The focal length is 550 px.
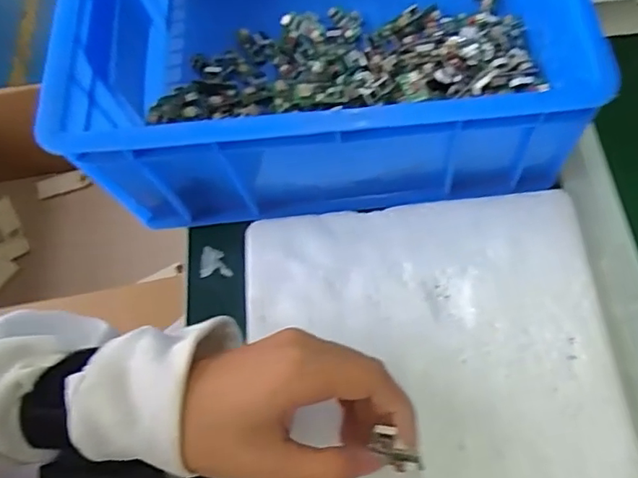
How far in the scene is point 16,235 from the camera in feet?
3.827

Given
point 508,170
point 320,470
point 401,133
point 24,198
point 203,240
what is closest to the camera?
point 320,470

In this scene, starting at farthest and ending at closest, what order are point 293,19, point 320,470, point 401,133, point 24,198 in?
point 24,198 > point 293,19 > point 401,133 > point 320,470

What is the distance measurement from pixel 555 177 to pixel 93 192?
3.505 ft

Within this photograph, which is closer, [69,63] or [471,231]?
[69,63]

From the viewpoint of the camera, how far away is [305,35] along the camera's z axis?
0.477 meters

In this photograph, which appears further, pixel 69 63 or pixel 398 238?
pixel 398 238

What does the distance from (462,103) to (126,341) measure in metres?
0.229

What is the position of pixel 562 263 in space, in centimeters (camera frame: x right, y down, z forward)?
(18.1, 1.8, 38.1)

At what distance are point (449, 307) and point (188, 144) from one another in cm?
20.3

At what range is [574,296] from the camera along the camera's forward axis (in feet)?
1.210

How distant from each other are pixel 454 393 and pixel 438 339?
37 millimetres

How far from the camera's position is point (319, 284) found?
399 mm

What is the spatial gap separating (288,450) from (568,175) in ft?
0.951

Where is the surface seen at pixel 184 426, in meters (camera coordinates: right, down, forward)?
(-0.062, 0.091, 0.283)

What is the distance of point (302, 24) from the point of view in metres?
0.480

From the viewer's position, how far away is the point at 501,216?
402mm

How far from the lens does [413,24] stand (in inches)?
18.30

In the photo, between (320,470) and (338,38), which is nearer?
(320,470)

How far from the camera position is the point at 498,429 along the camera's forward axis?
34.3 cm

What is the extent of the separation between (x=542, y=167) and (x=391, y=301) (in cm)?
15.1

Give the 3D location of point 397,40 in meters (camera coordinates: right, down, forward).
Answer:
(0.071, -0.173, 0.464)

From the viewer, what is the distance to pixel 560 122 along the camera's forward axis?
0.319 meters
